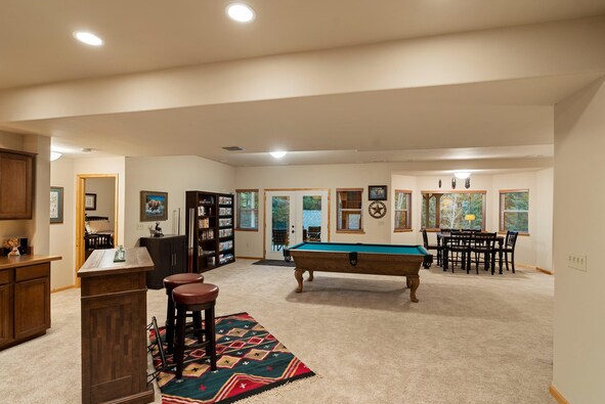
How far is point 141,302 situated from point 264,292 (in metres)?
3.35

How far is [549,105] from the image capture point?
2653mm

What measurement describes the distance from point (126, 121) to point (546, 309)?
20.8 ft

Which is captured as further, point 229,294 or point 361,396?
point 229,294

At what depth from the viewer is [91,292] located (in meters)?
2.29

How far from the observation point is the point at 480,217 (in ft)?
29.4

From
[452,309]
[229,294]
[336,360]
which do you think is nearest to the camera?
[336,360]

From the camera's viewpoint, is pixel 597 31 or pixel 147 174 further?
pixel 147 174

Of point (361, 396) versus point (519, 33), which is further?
point (361, 396)

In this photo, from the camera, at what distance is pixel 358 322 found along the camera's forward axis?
4.09 m

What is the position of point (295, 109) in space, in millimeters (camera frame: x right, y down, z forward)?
(-65, -869, 2910)

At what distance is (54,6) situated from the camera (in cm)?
204

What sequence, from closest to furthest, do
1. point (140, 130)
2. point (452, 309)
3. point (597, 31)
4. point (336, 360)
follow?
1. point (597, 31)
2. point (336, 360)
3. point (140, 130)
4. point (452, 309)

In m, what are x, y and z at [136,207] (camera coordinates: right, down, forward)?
(-3.23, 0.10, 6.05)

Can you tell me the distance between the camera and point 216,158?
8.03m

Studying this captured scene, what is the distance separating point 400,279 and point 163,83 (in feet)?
18.5

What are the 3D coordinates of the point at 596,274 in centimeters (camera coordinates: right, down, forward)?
(202, 50, 203)

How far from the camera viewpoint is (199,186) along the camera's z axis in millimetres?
7788

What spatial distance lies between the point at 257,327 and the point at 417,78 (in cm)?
337

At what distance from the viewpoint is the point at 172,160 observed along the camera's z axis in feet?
22.6

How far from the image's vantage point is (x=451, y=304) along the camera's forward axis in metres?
4.85

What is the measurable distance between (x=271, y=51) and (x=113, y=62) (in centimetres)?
145

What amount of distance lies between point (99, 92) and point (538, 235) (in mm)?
9484
